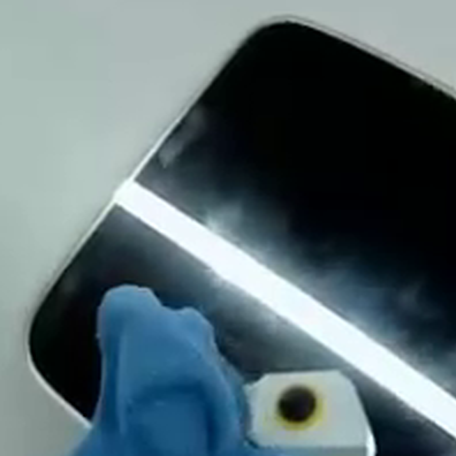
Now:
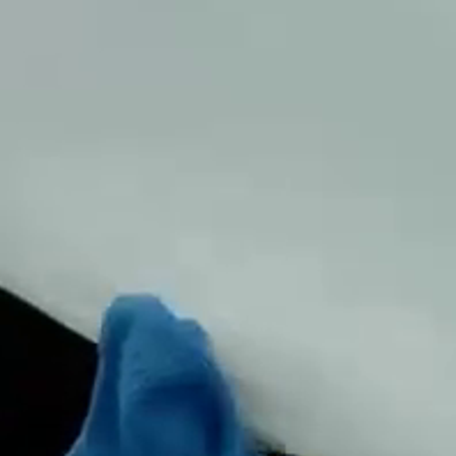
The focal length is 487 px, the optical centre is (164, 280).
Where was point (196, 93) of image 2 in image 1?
out of view
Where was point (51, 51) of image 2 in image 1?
out of view
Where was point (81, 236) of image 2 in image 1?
[367, 5]
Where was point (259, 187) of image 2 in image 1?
out of view
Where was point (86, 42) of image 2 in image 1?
out of view
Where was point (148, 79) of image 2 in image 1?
out of view
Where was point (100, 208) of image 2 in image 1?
out of view
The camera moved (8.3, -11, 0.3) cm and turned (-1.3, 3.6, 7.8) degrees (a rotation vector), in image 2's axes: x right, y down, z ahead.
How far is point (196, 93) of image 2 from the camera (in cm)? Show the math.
Match in image 1: out of view, so can't triangulate
Estimated depth ≈ 16.2 cm
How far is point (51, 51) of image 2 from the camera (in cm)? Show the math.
Match in image 1: out of view, so can't triangulate
Estimated depth ≈ 18.2 cm
